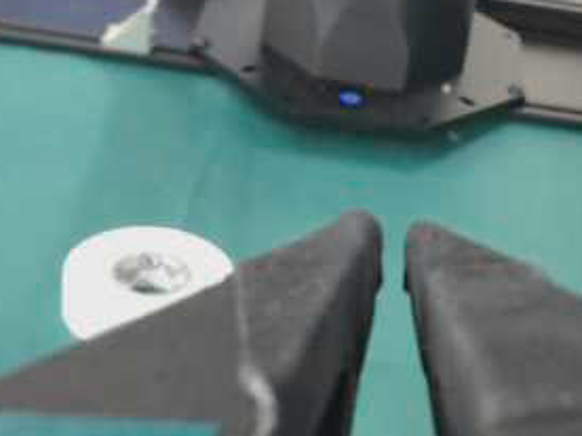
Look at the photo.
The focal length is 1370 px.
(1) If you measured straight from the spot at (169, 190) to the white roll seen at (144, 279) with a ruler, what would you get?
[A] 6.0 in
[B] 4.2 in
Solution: B
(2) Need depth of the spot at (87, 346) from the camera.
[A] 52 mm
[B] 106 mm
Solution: B
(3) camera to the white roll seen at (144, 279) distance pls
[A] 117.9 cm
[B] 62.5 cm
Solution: B
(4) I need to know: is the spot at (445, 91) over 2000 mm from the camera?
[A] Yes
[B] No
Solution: B
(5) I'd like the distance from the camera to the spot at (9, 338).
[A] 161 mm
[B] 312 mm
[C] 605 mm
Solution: C
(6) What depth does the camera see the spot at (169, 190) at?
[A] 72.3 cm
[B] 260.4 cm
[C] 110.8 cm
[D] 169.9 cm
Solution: A
